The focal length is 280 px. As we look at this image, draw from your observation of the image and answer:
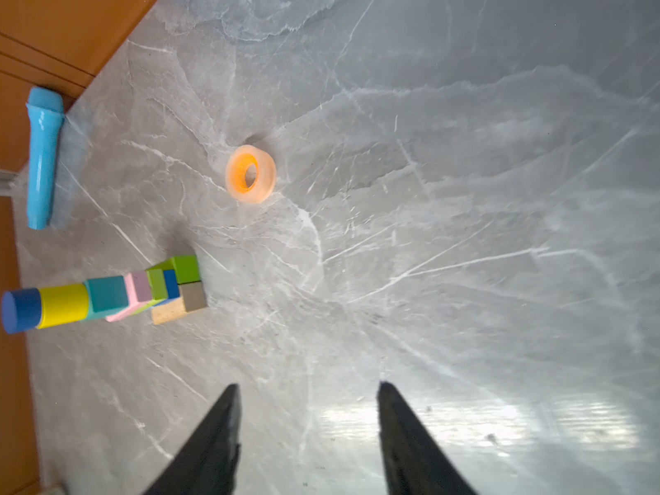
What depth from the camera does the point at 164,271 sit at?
28.2cm

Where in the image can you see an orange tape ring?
(251,173)

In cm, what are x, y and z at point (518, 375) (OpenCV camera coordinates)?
(12.1, 7.7, 19.2)

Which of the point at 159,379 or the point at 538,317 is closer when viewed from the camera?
the point at 538,317

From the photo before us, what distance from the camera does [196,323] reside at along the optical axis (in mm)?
321

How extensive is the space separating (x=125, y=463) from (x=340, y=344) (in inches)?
16.09

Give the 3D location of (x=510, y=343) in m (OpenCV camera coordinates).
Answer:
(0.117, 0.058, 0.193)

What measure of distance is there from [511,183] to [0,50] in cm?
67.1

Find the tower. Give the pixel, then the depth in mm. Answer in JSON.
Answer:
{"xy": [107, 300], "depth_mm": 238}

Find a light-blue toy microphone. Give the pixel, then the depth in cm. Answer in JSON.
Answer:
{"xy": [43, 158], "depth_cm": 45.2}

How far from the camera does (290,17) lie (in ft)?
0.847

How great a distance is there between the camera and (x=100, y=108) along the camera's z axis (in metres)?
0.410

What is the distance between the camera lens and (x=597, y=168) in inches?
6.79

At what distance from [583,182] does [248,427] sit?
338 mm

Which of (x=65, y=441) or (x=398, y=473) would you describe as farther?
(x=65, y=441)

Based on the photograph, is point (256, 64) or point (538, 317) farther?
point (256, 64)

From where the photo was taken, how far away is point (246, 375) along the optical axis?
290mm

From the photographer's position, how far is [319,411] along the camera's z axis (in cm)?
25.4

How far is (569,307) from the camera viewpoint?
18.0 cm

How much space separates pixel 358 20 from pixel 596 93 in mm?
172
